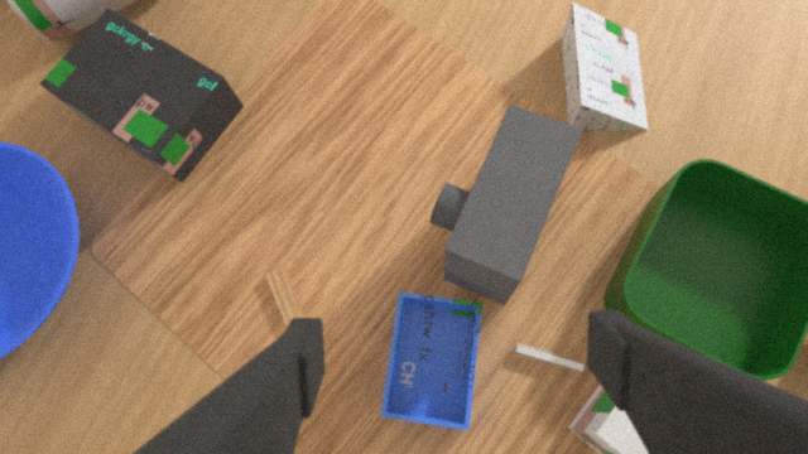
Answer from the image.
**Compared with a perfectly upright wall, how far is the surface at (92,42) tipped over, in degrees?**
90

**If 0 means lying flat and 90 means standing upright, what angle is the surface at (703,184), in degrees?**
89

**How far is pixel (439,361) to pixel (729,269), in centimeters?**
20.8

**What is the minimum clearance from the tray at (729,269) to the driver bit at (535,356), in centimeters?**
3.4

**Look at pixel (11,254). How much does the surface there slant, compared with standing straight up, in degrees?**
90

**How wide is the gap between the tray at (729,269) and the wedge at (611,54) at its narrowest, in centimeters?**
4.6

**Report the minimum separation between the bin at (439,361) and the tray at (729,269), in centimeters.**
8.4

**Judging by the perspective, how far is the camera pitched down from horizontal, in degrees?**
73

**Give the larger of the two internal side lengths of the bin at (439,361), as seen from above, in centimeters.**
7.3

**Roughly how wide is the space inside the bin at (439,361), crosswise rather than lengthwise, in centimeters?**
4.9

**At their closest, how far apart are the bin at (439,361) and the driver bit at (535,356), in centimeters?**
2.5

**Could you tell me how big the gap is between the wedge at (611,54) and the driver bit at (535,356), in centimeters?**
16.5

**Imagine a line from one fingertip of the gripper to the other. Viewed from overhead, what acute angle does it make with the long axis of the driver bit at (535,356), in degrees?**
18

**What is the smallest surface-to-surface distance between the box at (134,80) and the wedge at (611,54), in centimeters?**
25.4

